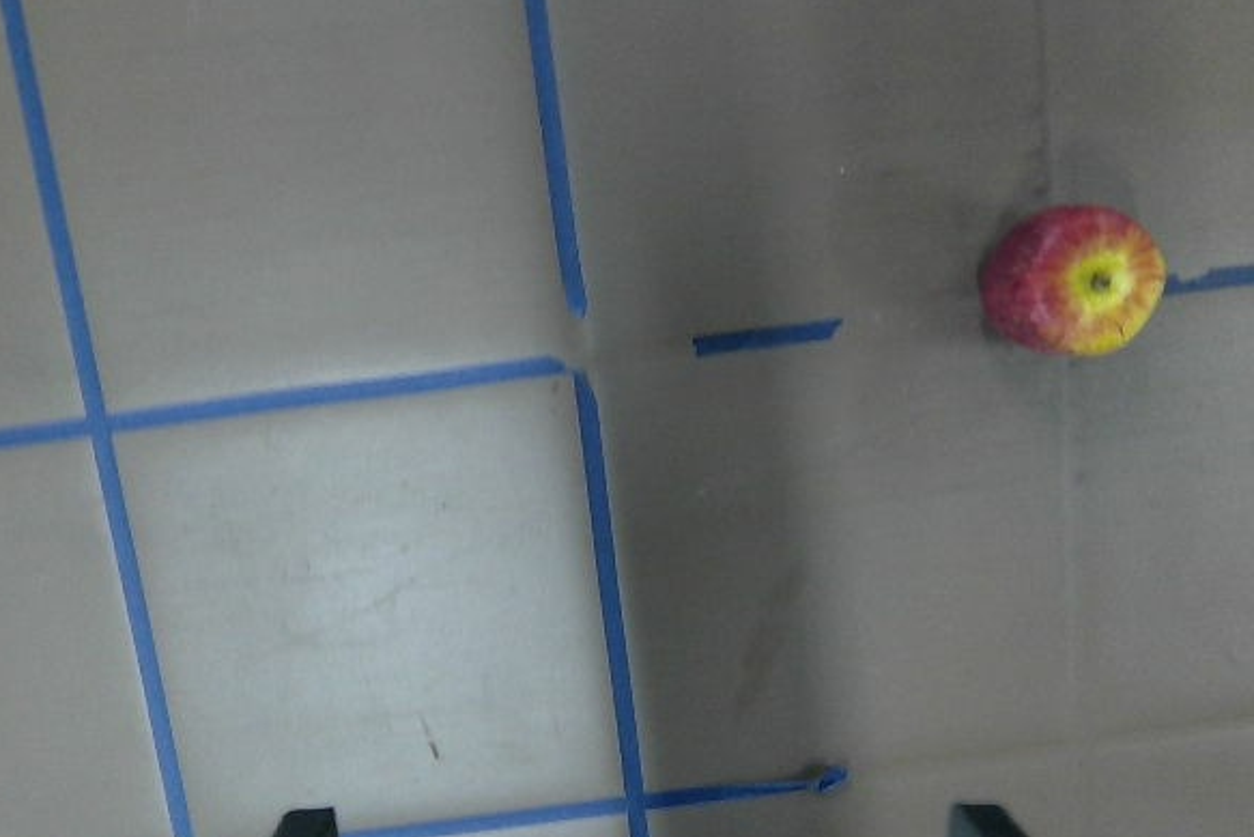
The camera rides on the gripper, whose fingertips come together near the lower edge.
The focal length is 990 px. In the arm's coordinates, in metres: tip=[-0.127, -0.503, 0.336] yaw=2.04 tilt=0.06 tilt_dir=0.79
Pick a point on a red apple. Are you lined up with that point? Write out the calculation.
Red apple: at (1074, 278)
Where the gripper would land: (583, 463)
Error right in the image: about 0.212 m
Error up in the image: about 0.090 m
Image right, in the arm's axes = (cos(yaw), sin(yaw)) = (cos(2.04), sin(2.04)) = (-0.452, 0.892)
Image up, in the arm's axes = (-sin(yaw), cos(yaw)) = (-0.892, -0.452)
Move = error right * image right + error up * image up = 0.212 * (-0.452, 0.892) + 0.090 * (-0.892, -0.452) = (-0.176, 0.148) m
Goal = tip + move = (-0.127, -0.503) + (-0.176, 0.148) = (-0.303, -0.355) m
Length of the move = sqrt((-0.176)^2 + 0.148^2) = 0.230 m
Lined up (within 0.02 m)? 0.230 >= 0.02, so no
